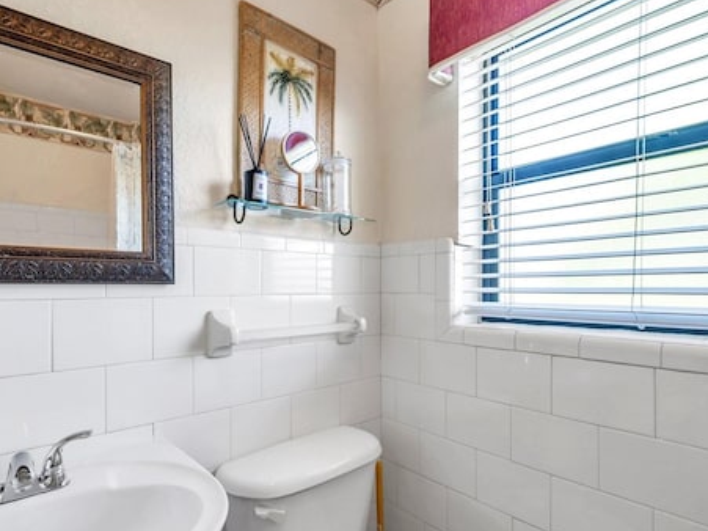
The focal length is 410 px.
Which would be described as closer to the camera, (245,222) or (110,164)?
(110,164)

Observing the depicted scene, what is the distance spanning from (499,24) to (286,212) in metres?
0.78

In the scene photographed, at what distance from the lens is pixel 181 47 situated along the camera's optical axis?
3.53 feet

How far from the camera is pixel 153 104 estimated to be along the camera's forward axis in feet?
3.26

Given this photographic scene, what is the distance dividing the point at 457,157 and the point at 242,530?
122 centimetres

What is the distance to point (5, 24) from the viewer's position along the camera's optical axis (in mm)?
807

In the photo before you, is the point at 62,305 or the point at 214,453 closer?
the point at 62,305

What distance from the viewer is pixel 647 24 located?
106 centimetres

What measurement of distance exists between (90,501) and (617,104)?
143 cm

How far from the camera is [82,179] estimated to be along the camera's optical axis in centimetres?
89

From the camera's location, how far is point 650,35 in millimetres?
1020

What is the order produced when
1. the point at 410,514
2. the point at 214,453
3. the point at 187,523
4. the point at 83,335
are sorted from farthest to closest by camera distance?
1. the point at 410,514
2. the point at 214,453
3. the point at 83,335
4. the point at 187,523

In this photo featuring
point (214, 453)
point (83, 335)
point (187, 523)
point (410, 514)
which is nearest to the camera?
point (187, 523)

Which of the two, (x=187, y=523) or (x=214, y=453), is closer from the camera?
(x=187, y=523)

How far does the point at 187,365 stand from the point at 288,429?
0.40 meters

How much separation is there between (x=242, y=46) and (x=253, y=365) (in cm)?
91

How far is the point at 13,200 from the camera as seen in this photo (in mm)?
796

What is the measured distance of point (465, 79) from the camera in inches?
54.2

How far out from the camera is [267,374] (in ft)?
3.91

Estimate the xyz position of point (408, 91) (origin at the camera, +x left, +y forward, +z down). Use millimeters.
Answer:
(-179, 1514, -599)

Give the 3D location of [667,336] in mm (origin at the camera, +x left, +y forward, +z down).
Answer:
(-691, 990, 164)

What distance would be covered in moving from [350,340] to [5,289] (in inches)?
38.2

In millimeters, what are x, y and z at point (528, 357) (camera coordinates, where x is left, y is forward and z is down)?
(-457, 1146, 250)
